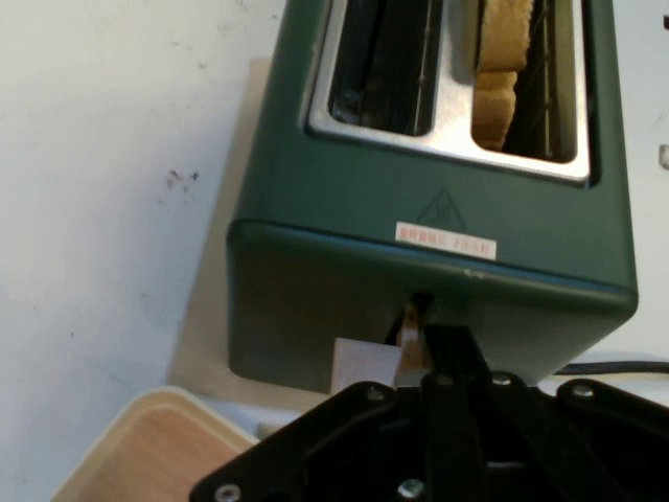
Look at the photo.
Question: Is the spot at [270, 162] farther from the camera than the spot at [211, 484], or is it the other way around?
Answer: The spot at [270, 162]

Question: Give an estimate of the distance between the spot at [404, 303] and the spot at [270, 162]. Roughly is fine.
Answer: Approx. 61 mm

Question: Say how much deeper the spot at [39, 479] sits than the spot at [446, 181]. Roughly is fine.
Answer: Approx. 91 mm

